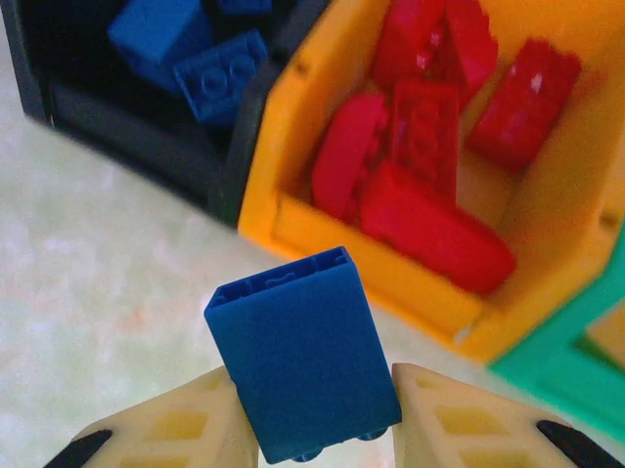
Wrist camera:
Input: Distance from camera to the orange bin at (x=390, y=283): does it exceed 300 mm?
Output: No.
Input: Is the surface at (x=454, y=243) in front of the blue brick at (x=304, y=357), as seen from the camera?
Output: No.
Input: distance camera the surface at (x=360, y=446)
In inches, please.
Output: 7.0 in.
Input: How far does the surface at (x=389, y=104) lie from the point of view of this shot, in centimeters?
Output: 21.0 cm.
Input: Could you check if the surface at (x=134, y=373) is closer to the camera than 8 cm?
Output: No.
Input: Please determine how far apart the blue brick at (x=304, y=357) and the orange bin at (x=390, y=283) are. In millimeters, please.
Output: 86 mm.
